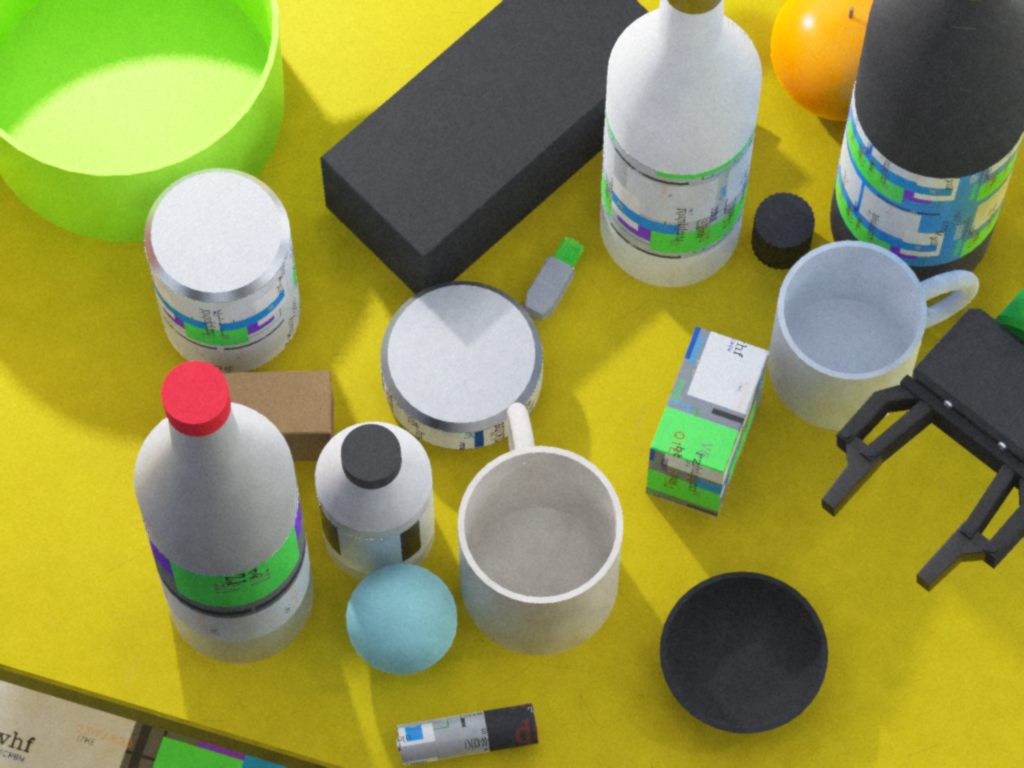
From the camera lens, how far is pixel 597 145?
6.681 ft

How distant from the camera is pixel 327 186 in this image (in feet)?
6.58

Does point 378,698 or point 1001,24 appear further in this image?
point 378,698

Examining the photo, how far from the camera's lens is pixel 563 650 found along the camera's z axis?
1.95 meters

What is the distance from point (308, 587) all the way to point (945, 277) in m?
0.36

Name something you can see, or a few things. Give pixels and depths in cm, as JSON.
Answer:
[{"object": "cap", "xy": [782, 230], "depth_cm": 199.9}, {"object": "bottle", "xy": [375, 498], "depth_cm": 187.2}]

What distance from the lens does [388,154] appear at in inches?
77.76

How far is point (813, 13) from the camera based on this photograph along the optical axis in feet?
6.56

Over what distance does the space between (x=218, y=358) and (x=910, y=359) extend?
36.1 cm

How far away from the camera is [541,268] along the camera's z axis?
2010 mm

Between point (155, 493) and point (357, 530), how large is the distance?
0.15 meters

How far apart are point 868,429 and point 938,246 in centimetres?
14.3

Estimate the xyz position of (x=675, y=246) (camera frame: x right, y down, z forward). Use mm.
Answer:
(85, -72, 1967)

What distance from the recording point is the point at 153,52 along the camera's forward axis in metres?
2.06

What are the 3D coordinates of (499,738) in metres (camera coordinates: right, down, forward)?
(-0.006, 0.180, 1.915)

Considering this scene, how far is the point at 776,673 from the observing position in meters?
1.94

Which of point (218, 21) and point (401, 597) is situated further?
point (218, 21)

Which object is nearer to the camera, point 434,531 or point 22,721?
point 434,531
